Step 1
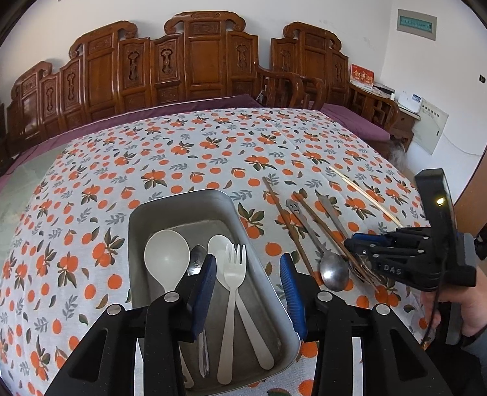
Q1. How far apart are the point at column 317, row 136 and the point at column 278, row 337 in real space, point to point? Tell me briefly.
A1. ~52 cm

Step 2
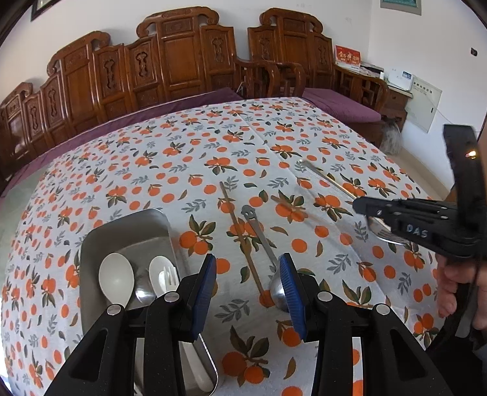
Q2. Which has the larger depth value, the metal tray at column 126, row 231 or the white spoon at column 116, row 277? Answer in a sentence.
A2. The metal tray is further.

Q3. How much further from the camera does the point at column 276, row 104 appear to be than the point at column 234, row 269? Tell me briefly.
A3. Around 41 cm, I think.

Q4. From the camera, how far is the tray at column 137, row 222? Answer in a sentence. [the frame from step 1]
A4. That's 21 cm.

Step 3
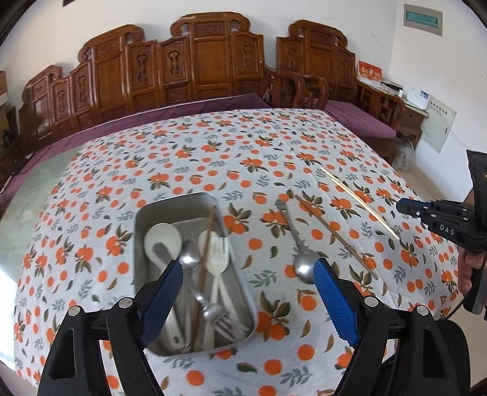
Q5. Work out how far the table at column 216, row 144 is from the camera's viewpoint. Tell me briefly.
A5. Around 50 cm.

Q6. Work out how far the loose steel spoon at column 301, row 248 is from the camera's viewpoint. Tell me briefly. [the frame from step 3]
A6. Approximately 28 cm.

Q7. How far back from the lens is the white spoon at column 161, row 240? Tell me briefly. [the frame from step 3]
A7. Somewhere near 26 cm.

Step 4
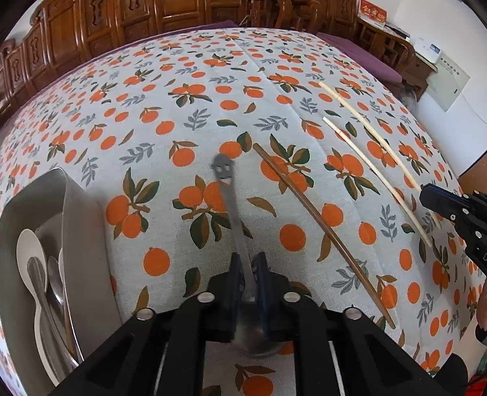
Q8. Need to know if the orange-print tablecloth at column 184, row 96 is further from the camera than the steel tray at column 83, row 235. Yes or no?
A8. yes

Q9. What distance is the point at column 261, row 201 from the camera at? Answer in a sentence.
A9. It's roughly 16 cm from the lens.

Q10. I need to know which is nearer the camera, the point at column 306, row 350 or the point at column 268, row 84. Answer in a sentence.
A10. The nearer one is the point at column 306, row 350.

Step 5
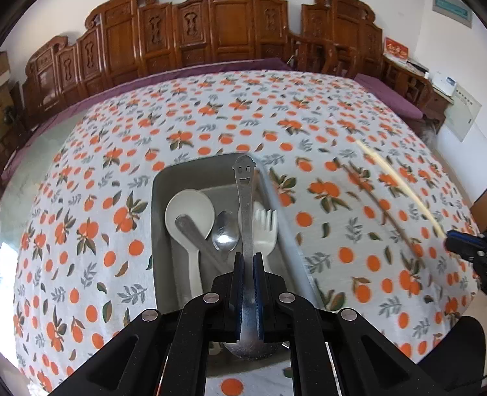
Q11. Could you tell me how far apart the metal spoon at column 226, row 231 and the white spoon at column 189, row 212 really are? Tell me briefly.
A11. Straight line: 5 cm.

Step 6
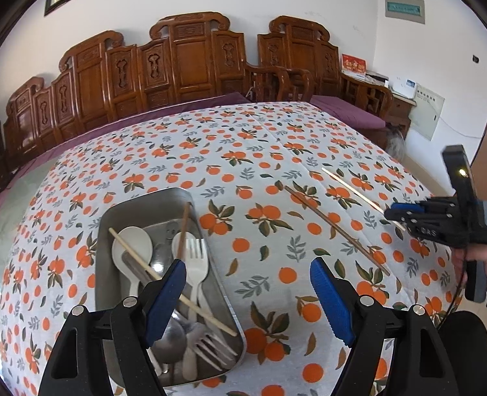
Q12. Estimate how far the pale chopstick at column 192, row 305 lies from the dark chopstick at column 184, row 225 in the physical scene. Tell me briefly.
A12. approx 9 cm

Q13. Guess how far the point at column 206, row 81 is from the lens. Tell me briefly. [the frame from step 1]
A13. 111 cm.

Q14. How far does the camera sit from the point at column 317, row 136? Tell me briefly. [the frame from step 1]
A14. About 53 cm.

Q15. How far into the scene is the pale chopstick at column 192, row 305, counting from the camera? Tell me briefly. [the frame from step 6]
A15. 17 cm, roughly.

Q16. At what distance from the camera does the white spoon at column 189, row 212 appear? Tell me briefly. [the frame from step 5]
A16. 21 cm or so.

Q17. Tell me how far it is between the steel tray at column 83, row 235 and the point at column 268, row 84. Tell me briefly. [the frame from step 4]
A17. About 27 cm apart.

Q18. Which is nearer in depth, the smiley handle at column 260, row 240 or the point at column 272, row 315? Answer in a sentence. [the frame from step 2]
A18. The point at column 272, row 315 is closer.

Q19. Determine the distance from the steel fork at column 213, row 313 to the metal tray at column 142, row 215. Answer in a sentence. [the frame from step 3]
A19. My estimate is 17 cm.

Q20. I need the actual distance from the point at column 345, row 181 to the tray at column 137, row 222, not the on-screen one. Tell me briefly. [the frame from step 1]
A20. Looks like 38 cm.

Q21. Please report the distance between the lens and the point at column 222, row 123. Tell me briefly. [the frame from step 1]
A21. Approximately 55 cm.

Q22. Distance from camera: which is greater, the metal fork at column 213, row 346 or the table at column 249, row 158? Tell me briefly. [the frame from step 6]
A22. the table

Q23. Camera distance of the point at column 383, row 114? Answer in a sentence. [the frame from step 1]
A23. I'd estimate 107 cm.

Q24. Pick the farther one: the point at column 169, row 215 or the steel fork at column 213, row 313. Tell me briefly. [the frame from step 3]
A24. Probably the point at column 169, row 215.

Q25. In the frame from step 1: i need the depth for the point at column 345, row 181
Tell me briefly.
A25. Depth: 37 cm.

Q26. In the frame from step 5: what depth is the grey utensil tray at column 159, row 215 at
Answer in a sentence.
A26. It's 19 cm away.

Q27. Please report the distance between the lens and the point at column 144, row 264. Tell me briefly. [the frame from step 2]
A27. Somewhere near 22 cm.

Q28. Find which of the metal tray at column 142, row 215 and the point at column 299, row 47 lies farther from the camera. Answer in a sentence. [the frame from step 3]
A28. The point at column 299, row 47 sits farther back.

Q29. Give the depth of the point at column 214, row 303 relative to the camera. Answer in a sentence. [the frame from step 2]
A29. It's about 19 cm away.

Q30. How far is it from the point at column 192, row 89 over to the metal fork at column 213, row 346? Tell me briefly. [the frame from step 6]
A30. roughly 132 cm

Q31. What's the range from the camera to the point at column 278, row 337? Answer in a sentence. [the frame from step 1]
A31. It's about 16 cm away.

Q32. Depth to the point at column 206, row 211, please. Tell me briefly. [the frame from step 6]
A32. 28 cm from the camera.

